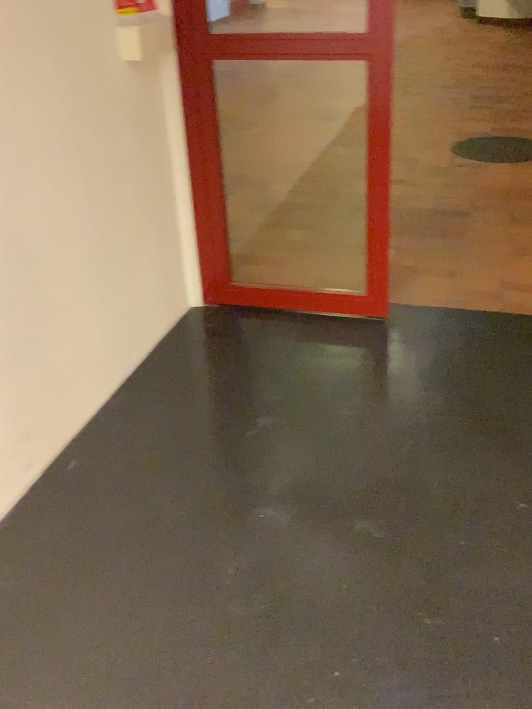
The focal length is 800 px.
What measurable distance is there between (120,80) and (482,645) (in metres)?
2.00

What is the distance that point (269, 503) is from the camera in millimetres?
2270

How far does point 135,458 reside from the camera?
2491mm

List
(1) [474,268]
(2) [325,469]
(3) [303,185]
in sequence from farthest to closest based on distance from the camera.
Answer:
(3) [303,185], (1) [474,268], (2) [325,469]

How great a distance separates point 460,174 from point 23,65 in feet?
10.8

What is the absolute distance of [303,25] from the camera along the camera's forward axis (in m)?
2.70

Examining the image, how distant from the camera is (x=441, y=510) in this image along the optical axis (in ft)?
7.20

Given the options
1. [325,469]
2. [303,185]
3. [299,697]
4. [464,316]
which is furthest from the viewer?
[303,185]

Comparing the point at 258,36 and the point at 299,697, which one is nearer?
the point at 299,697

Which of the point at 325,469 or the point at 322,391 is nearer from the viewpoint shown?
the point at 325,469

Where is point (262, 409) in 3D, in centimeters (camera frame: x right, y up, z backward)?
(-1, -19, -269)

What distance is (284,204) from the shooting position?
15.0 feet

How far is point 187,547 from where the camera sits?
6.98 ft

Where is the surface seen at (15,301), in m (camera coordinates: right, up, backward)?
(-0.70, 0.15, -2.24)

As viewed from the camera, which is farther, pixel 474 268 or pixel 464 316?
pixel 474 268

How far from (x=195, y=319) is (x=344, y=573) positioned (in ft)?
5.10

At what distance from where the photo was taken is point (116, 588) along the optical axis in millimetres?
2011

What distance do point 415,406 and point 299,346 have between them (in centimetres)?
59

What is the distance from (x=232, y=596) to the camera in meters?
1.97

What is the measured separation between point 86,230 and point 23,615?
1.18 m

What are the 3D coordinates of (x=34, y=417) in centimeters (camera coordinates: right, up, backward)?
(-69, -19, -241)

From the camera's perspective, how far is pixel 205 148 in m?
3.14

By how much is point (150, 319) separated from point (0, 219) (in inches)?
40.1
